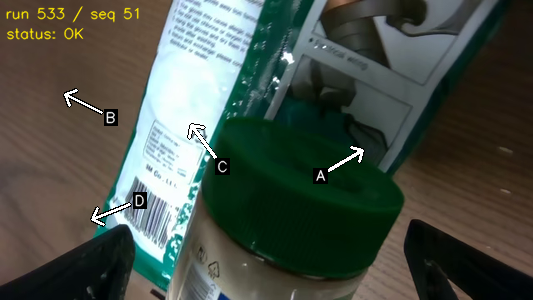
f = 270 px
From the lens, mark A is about 119 millimetres away.
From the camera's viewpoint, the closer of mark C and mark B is mark C.
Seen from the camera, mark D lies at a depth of 198 millimetres.
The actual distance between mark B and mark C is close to 110 millimetres.
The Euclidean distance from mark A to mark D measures 195 millimetres.
